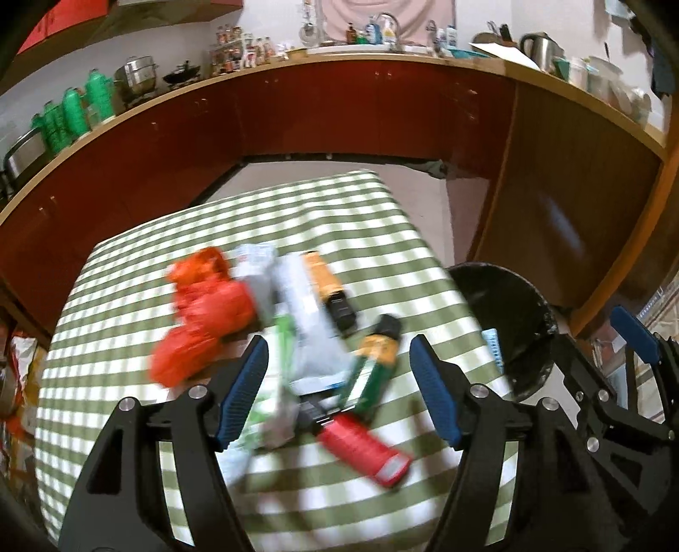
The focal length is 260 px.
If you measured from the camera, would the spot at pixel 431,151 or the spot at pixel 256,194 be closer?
spot at pixel 256,194
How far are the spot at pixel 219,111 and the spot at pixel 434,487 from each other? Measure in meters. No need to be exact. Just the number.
1.93
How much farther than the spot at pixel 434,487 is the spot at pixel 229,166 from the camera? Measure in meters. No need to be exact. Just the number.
1.54
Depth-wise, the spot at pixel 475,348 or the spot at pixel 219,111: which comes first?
spot at pixel 475,348
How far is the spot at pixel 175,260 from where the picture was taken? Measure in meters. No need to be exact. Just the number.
0.26
